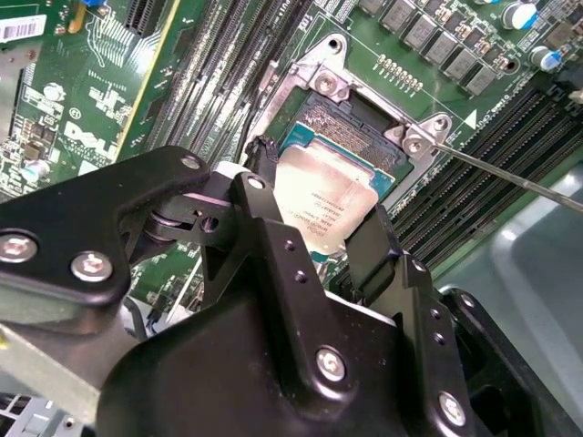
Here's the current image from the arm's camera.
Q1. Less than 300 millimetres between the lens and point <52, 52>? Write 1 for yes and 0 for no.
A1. 1

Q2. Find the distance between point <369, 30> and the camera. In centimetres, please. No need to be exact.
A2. Around 14 centimetres.

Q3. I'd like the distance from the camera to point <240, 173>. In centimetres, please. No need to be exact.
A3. Close to 11 centimetres.

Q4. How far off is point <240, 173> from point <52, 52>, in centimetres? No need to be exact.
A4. That's roughly 11 centimetres.

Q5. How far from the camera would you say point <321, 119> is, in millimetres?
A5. Depth: 155 millimetres.

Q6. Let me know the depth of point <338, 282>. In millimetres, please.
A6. The depth is 206 millimetres.

